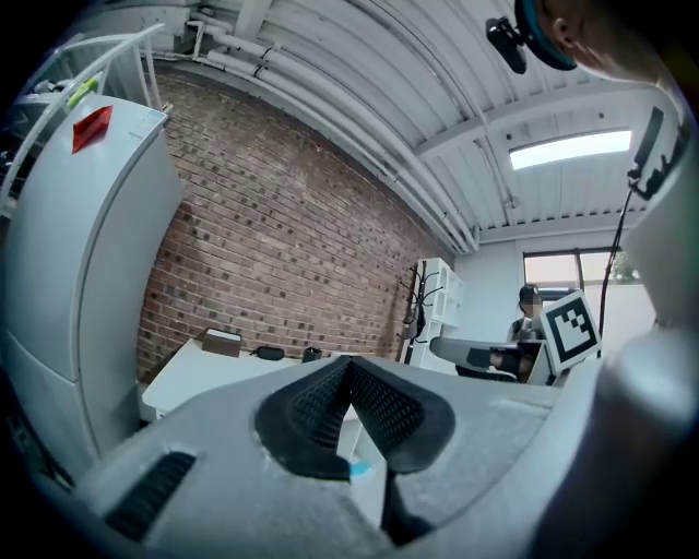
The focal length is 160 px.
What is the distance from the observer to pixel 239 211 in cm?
86.3

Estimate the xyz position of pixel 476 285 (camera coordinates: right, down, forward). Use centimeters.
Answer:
(199.5, 14.2, 222.9)

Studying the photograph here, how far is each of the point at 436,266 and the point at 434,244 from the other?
81.9 cm

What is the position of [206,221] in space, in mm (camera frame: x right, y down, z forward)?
(-825, -321, 751)

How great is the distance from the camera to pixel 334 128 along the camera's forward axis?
1.075 meters

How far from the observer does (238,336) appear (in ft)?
2.672

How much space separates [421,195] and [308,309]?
163.9 centimetres

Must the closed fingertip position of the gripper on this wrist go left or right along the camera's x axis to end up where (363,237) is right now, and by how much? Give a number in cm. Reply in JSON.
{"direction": "right", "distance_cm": 10.9}

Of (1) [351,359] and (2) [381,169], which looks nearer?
(1) [351,359]

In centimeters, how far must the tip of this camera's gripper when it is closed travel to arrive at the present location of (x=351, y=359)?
1.0

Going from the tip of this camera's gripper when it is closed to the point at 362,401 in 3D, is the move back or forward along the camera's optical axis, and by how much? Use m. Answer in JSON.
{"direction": "back", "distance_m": 0.022}

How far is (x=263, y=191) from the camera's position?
3.106ft

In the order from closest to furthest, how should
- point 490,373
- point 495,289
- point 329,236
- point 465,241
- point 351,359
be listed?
1. point 351,359
2. point 490,373
3. point 329,236
4. point 495,289
5. point 465,241

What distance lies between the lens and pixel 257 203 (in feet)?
3.034

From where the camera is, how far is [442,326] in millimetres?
2247

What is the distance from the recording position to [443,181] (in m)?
1.757

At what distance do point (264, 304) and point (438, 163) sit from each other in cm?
221.9

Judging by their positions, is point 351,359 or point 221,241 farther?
point 221,241

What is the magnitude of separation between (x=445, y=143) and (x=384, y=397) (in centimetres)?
188.3

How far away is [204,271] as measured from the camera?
2.466 ft

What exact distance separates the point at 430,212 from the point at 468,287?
1.379 meters

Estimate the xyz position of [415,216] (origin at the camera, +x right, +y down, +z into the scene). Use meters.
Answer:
(0.852, -0.779, 1.995)

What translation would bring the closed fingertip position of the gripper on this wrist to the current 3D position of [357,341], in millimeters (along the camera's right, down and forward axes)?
(59, 509, 1266)

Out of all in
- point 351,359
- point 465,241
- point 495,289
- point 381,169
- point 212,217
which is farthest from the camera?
point 465,241

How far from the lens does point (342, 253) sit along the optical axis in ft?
4.288

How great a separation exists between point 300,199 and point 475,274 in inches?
107.41

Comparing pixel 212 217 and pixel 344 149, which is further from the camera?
pixel 344 149
